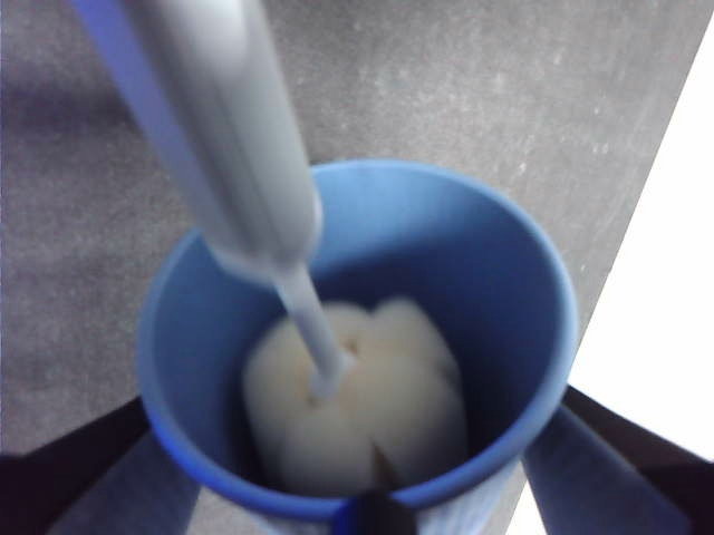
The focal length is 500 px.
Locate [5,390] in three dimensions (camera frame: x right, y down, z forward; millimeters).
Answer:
(-108, 38, 151)

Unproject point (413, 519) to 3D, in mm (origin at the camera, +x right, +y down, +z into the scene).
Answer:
(6, 32, 64)

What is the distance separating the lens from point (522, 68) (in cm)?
30.5

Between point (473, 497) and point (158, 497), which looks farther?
point (158, 497)

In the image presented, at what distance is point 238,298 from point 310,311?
0.059 feet

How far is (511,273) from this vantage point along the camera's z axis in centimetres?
10.5

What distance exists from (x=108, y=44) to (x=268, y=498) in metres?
0.069

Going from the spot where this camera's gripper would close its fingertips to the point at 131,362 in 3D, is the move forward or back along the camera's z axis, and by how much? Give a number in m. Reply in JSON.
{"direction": "forward", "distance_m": 0.048}

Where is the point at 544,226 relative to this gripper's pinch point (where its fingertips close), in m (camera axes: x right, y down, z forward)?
(0.157, -0.060, 0.309)

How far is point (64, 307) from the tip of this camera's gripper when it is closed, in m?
0.096

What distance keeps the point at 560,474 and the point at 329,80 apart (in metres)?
0.158

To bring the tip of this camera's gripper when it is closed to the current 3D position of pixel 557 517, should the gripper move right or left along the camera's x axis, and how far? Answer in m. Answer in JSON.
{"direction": "right", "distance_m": 0.039}

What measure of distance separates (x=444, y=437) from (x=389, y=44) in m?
0.168

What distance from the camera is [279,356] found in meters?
0.120

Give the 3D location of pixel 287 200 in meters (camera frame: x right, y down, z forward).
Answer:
(-0.015, -0.013, 0.096)

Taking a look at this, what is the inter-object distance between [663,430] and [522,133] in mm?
531

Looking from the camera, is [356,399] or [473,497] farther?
[356,399]

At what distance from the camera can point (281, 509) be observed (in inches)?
2.62

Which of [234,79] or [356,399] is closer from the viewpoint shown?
[234,79]

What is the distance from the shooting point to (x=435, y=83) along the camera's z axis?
248 mm

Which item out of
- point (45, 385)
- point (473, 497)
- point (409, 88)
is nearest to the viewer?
point (473, 497)

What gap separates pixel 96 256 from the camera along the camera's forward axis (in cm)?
15.6

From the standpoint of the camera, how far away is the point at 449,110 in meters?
0.265

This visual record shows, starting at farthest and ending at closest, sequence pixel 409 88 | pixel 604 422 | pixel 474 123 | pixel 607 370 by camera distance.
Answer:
pixel 607 370 > pixel 474 123 > pixel 409 88 > pixel 604 422

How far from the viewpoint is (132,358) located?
18.1 cm

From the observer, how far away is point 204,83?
7.5 cm

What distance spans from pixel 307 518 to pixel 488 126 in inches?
10.84
